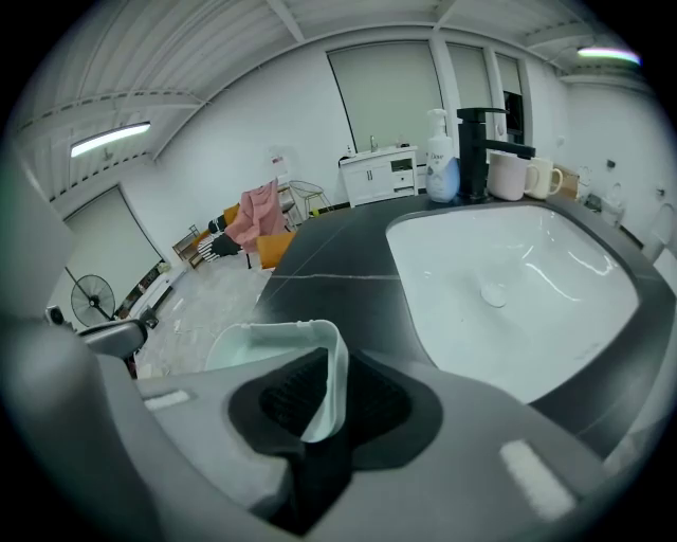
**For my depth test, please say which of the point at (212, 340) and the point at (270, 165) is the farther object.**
the point at (270, 165)

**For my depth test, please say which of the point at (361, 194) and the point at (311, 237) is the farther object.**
the point at (361, 194)

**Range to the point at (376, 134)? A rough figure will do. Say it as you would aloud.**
two hundred centimetres

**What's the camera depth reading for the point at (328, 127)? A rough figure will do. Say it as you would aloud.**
one hundred ninety-two centimetres

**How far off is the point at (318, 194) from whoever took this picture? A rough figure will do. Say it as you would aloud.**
two hundred fifty-three centimetres

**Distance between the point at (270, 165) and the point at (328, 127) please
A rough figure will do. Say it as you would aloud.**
one hundred twelve centimetres

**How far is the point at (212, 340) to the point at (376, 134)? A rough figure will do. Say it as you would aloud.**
three hundred thirty-eight centimetres

